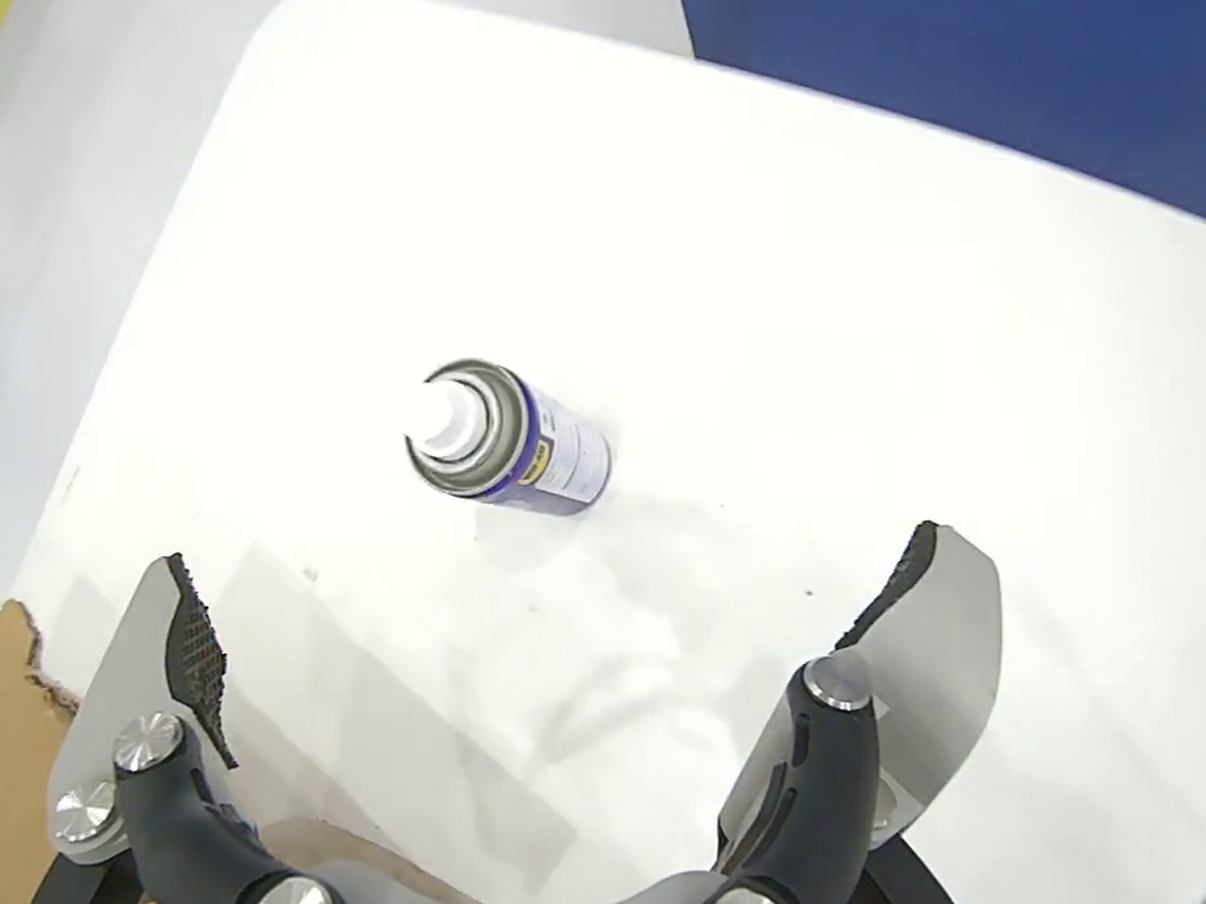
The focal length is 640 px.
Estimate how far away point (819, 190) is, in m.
0.25
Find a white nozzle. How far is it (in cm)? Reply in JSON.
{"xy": [448, 415], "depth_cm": 18.7}
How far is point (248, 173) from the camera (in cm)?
38.0
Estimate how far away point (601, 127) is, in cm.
29.5
